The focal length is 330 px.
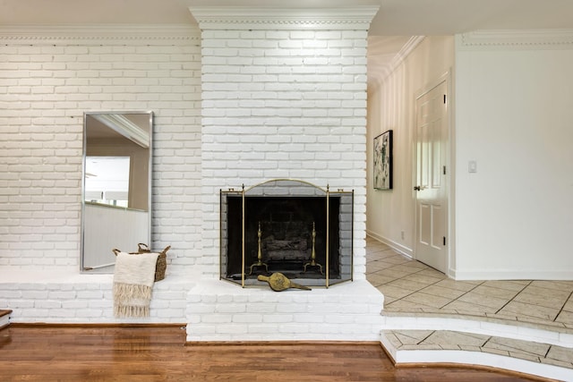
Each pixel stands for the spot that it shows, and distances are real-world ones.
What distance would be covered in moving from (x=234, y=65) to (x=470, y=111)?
7.45 feet

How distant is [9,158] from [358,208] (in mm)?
3221

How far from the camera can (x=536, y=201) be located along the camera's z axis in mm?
3172

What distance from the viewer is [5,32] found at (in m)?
3.04

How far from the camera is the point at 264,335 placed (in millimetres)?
2430

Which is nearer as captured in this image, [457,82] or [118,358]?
[118,358]

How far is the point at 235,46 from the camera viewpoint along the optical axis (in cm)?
275

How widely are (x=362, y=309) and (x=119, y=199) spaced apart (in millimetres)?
2281

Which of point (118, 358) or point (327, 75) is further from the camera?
point (327, 75)

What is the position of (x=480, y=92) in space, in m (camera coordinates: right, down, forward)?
(1.87, -0.95, 3.20)

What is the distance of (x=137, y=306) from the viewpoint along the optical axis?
2.66 m

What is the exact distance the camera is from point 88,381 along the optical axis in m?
1.92

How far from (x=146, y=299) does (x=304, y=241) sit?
135cm

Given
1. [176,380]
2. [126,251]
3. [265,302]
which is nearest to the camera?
[176,380]

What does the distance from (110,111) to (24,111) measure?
817mm

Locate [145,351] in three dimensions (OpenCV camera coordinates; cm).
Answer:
(-97, 110, 228)

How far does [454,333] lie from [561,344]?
647mm

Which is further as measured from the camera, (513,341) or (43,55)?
(43,55)

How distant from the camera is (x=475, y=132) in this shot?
320 centimetres

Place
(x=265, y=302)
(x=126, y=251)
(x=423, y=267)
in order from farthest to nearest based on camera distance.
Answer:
(x=423, y=267) → (x=126, y=251) → (x=265, y=302)

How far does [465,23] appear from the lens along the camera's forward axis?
118 inches

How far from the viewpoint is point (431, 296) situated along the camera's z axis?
2.67 m

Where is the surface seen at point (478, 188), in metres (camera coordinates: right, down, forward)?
(1.85, -0.03, 3.20)
